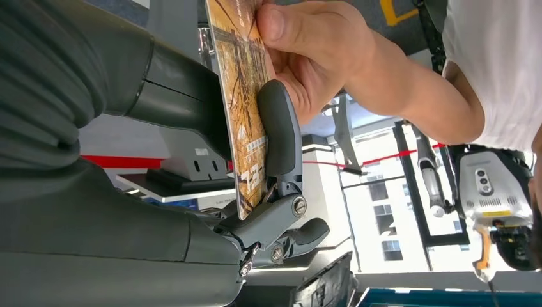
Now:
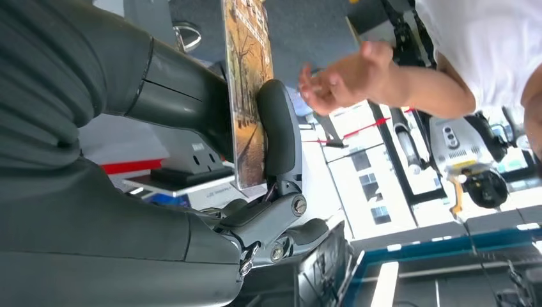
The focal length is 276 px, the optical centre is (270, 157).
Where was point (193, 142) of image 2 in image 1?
[198, 147]
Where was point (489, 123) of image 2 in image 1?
[530, 172]
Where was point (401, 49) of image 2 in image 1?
hidden
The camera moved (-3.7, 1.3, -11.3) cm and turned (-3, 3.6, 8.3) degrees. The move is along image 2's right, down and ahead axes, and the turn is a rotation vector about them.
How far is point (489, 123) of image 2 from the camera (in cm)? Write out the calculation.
Match in image 1: (530, 172)
Lens distortion: small
Corrected for the turn = (530, 172) rotated by (3, -3.6, -8.3) degrees = (498, 123)
Disparity in x = 498 - 489 = 9 px, too small to triangulate
Depth ≈ 154.9 cm
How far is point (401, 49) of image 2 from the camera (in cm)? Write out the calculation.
Match in image 1: hidden, so can't triangulate
Depth ≈ 186.4 cm
